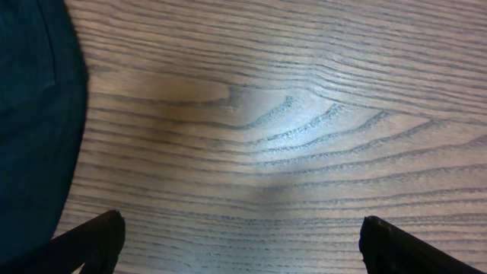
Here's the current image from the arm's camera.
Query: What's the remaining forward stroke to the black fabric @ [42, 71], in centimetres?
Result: I'd say 7 cm.
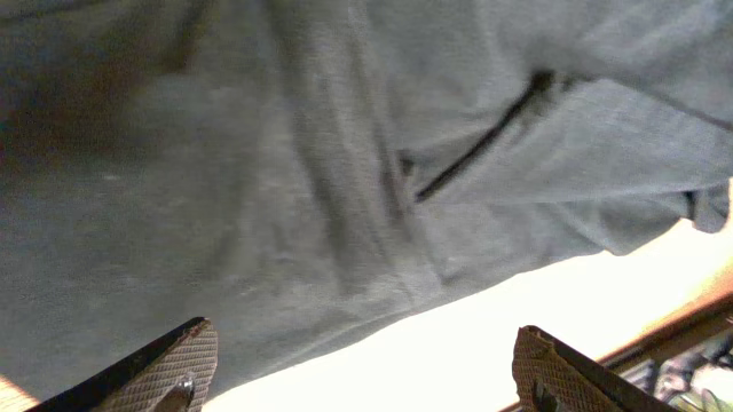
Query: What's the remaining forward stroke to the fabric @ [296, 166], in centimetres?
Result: I'd say 8 cm.
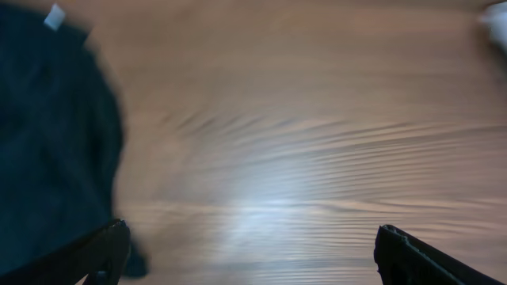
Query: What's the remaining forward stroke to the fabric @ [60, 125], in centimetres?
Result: I'd say 20 cm.
